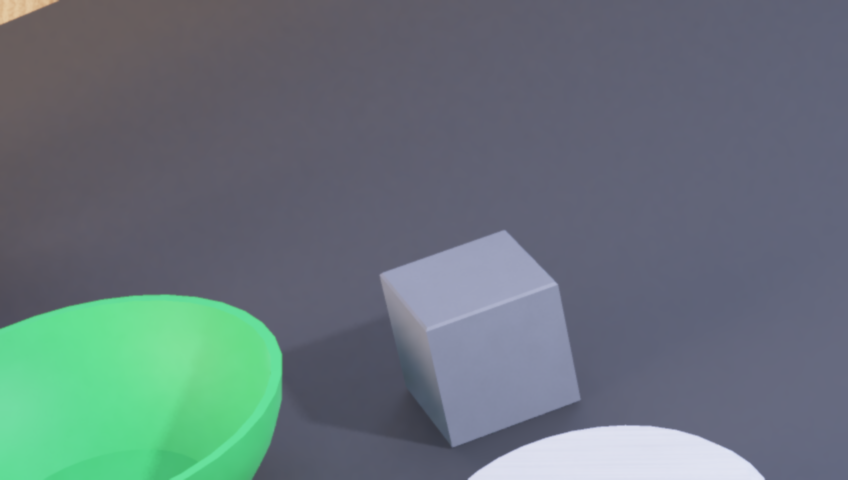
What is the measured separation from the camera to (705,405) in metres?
0.67

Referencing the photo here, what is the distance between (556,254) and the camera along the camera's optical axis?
2.493 ft

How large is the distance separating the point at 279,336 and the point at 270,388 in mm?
107

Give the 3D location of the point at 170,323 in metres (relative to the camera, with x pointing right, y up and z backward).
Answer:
(-0.073, -0.024, -0.700)

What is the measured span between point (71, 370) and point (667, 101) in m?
0.25

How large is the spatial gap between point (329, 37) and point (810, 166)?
0.801 feet

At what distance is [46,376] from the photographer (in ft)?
2.31

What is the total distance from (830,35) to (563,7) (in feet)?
0.38

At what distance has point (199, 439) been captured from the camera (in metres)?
0.69

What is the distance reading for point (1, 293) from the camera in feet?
2.66

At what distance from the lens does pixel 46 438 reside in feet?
2.30

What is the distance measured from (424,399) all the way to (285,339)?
0.245ft

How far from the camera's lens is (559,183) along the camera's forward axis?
2.633 feet

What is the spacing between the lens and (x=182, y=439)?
0.69 meters

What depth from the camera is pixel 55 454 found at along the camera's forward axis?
2.290ft

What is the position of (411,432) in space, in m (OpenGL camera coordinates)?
(-0.004, -0.054, -0.684)

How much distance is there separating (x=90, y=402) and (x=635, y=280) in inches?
6.60

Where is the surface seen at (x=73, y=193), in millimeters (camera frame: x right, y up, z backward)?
(-126, 17, -871)
